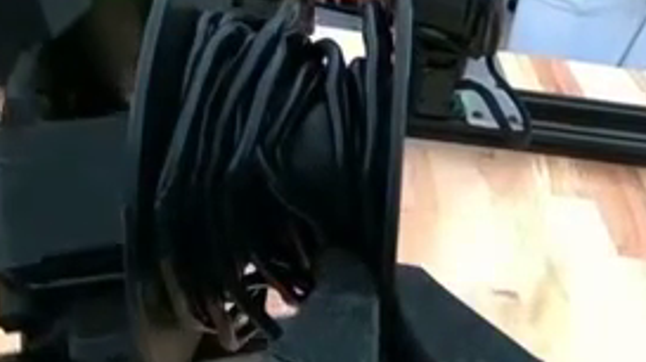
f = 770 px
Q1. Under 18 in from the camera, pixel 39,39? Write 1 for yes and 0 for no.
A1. 1

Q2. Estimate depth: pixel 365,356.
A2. 7.5 cm

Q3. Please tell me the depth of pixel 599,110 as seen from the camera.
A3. 69.8 cm

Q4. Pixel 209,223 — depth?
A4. 12.4 cm

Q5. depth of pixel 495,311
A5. 50.1 cm

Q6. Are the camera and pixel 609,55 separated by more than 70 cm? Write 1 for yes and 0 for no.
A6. 1

